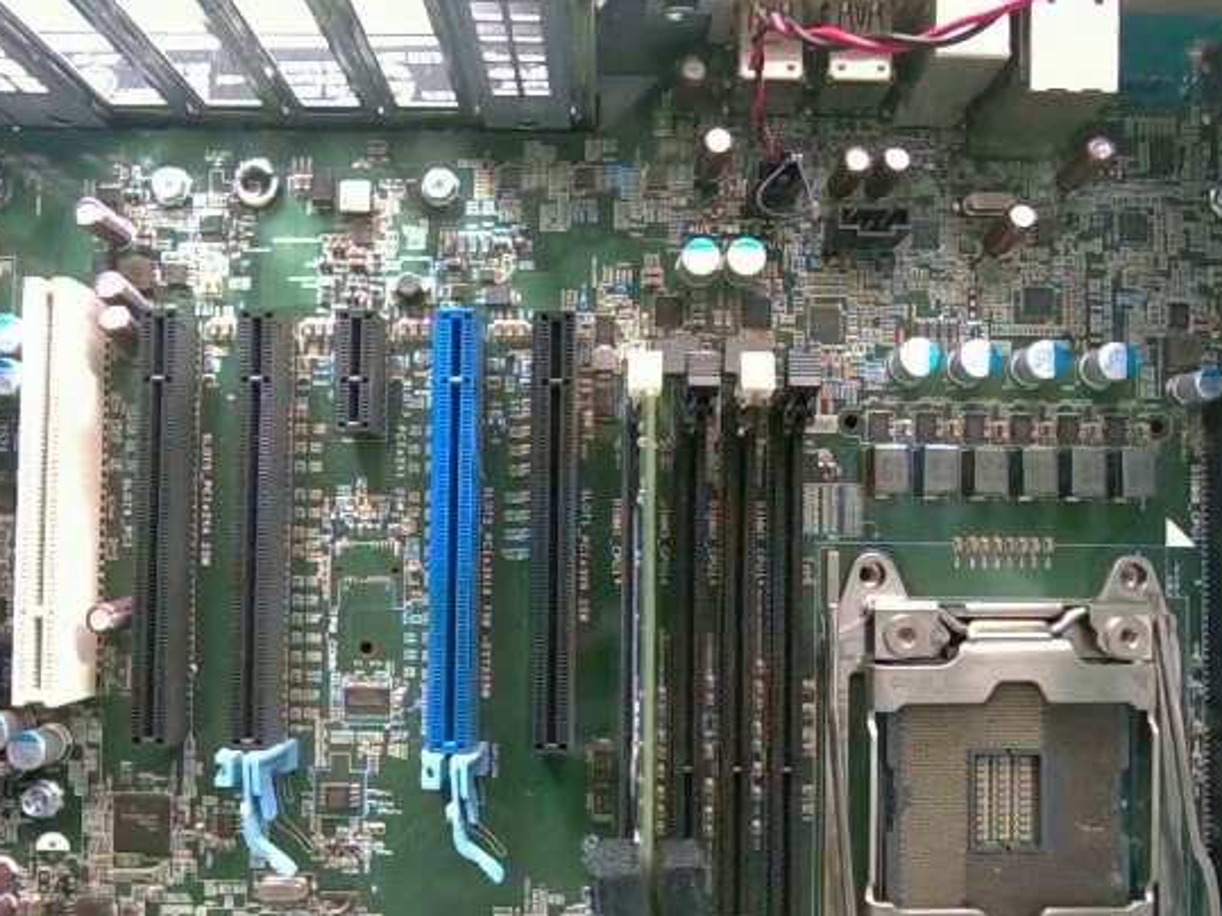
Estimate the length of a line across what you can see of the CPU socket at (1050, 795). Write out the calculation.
True size ≈ 7.7 cm
Edge pixels: (827, 790), (1194, 799)
Size in the image = √((1194 − 827)² + (799 − 790)²) = 367 px
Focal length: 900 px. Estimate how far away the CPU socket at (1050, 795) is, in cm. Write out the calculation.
Depth = focal length × true size ÷ size in the image = 900 × 7.7 ÷ 367 = 18.9 cm
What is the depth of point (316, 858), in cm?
18.9
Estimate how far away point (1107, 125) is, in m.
0.193
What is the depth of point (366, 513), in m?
0.192
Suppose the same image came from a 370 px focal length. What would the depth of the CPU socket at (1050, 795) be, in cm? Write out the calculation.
Depth = focal length × true size ÷ size in the image = 370 × 7.7 ÷ 367 = 7.8 cm
